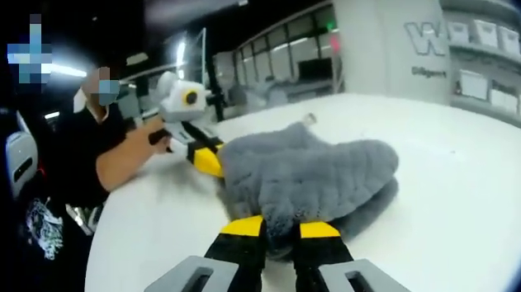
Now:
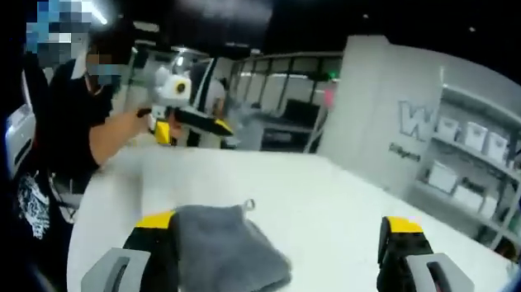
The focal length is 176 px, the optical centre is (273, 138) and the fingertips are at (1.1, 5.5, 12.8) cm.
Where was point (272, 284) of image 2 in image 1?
[381, 192]
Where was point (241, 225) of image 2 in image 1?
[312, 140]
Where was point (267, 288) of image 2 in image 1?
[378, 203]
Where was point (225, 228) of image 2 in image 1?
[294, 148]
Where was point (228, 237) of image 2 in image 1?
[302, 150]
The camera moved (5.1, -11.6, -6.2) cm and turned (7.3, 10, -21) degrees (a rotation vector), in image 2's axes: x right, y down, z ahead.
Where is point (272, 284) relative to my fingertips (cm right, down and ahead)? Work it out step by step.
Same point in image 1: (381, 192)
Lens distortion: too large to triangulate
Estimated depth ≈ 21.1 cm
Right of the camera ≈ -0.3 cm
Down from the camera ≈ 23.6 cm
Offset = (right, down, depth) − fingertips = (-0.3, 23.6, 21.1) − (1.1, 5.5, 12.8) = (-1.4, 18.1, 8.3) cm
If I closed now, would that point be between the fingertips? no
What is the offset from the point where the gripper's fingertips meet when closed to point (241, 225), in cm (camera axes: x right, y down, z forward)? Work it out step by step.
Same point in image 1: (312, 140)
Lens distortion: too large to triangulate
Estimated depth ≈ 28.6 cm
Right of the camera ≈ -5.9 cm
Down from the camera ≈ 15.8 cm
Offset = (right, down, depth) − fingertips = (-5.9, 15.8, 28.6) − (1.1, 5.5, 12.8) = (-7.0, 10.3, 15.8) cm
If I closed now, would that point be between the fingertips? no
